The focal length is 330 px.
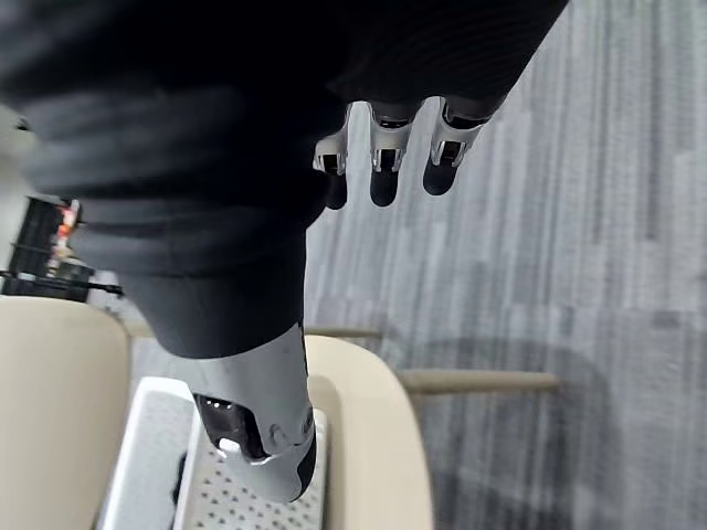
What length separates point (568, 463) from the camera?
0.533m

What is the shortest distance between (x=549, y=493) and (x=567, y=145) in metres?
0.623

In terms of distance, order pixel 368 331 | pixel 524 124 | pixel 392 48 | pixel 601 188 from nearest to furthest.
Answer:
pixel 392 48, pixel 601 188, pixel 524 124, pixel 368 331

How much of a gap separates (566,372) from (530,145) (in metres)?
0.455

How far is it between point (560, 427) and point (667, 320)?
22.9 centimetres

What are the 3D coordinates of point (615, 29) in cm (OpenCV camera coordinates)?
(51.1, -46.7, 60.9)

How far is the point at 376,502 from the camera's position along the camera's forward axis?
0.973 ft

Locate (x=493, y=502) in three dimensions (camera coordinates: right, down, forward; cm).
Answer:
(27.1, 41.0, 60.2)

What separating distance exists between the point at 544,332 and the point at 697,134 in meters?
0.382

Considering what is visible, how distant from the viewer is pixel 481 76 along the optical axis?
0.236 feet

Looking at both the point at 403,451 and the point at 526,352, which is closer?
the point at 403,451

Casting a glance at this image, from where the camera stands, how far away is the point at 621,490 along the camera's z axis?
47.9 centimetres

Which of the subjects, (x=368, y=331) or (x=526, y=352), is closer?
(x=526, y=352)

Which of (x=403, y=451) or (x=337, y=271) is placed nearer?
(x=403, y=451)

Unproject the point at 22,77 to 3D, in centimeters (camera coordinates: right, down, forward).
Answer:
(-3.8, -2.3, 3.8)

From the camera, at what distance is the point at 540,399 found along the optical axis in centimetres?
58.0

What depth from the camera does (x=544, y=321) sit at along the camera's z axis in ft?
1.979

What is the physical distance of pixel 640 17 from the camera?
580 mm

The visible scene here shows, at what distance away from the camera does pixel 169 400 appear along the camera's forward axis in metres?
0.441

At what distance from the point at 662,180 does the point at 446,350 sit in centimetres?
47.0

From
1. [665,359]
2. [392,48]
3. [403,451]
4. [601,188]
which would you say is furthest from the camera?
[601,188]

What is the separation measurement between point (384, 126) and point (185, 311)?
0.354 ft

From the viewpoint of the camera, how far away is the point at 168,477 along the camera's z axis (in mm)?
431
